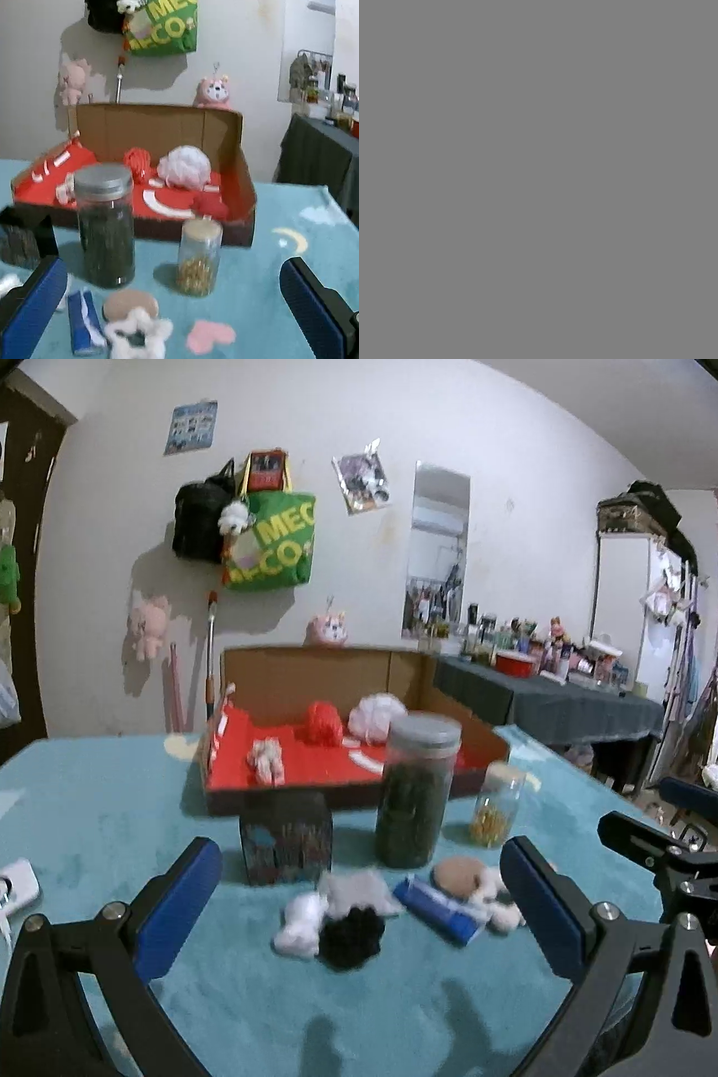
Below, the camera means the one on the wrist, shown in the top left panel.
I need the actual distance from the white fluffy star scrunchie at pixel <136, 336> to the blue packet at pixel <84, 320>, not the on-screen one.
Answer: Roughly 5.0 centimetres in a straight line.
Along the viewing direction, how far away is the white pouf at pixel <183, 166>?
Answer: About 49.4 centimetres.
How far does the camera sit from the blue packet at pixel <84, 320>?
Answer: Looks like 22.1 centimetres.
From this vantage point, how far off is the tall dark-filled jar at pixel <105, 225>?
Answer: Somewhere near 24.8 centimetres.
